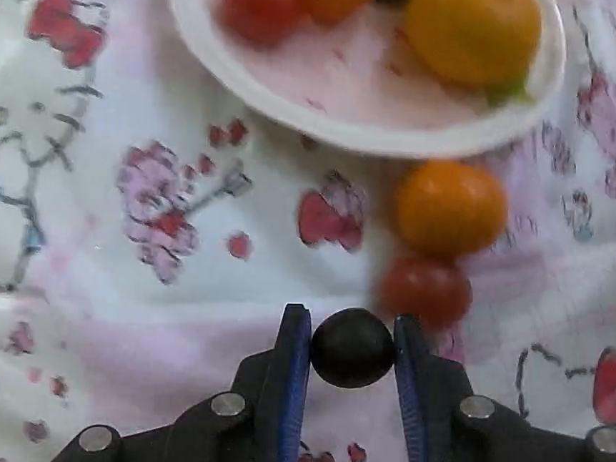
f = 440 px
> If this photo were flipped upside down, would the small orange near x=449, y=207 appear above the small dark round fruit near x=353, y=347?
no
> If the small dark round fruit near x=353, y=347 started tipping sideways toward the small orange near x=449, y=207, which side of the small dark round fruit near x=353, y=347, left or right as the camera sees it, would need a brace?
right
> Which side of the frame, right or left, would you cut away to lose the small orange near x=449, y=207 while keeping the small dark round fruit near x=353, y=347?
right
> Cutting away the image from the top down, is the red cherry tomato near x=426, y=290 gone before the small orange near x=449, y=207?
no
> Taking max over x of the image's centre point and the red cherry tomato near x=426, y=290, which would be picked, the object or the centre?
the object
